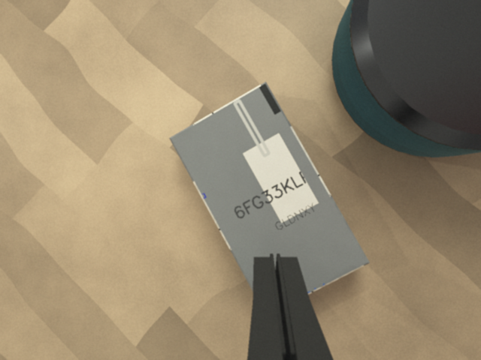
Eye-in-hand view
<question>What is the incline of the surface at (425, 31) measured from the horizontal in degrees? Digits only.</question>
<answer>0</answer>
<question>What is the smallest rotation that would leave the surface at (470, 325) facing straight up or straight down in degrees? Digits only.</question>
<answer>0</answer>
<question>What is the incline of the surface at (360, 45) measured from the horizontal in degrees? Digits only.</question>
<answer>45</answer>
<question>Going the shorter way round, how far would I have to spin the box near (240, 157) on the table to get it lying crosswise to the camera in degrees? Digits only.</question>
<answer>61</answer>
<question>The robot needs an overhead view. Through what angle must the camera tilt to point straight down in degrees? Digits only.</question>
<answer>5</answer>
